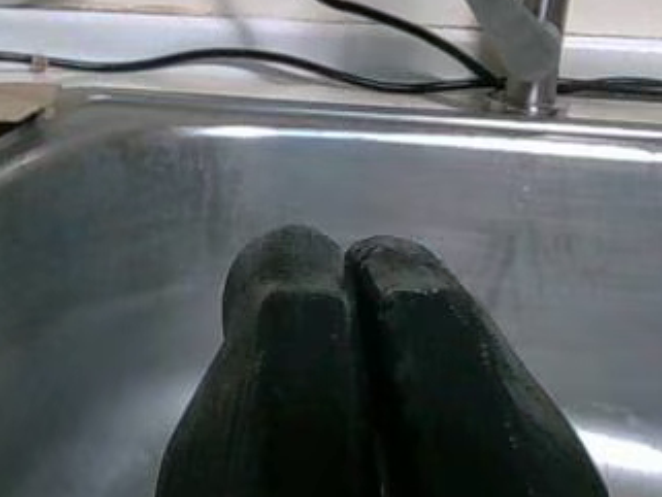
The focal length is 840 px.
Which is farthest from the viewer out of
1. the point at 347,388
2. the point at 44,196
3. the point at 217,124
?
the point at 217,124

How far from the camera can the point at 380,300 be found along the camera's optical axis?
0.263 feet

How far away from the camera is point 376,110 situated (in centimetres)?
44.5

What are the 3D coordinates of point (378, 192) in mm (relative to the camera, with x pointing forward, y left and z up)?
(434, -24, 30)

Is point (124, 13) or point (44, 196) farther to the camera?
point (124, 13)

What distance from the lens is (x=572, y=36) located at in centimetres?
49.9

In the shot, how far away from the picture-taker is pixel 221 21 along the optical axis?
512 mm

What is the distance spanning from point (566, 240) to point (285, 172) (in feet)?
0.489

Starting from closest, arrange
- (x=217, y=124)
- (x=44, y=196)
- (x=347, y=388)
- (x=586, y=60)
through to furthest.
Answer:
(x=347, y=388) < (x=44, y=196) < (x=217, y=124) < (x=586, y=60)

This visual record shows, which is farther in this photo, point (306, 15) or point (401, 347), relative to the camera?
point (306, 15)

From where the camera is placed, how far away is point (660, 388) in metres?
0.457

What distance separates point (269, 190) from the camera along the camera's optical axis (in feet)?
1.420

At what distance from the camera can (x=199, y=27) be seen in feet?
1.682

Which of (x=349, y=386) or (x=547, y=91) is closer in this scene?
(x=349, y=386)

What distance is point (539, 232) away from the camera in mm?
436

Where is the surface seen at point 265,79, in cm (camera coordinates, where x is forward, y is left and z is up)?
(50.5, 4.1, 10.5)

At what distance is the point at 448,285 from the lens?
83 mm

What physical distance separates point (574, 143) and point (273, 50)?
0.192 m

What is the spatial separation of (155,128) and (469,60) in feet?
0.612

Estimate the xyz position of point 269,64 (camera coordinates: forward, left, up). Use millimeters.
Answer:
(508, 39, 115)

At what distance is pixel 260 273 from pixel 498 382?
0.087ft

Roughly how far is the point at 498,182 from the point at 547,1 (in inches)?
3.84

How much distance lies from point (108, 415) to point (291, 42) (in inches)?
9.73
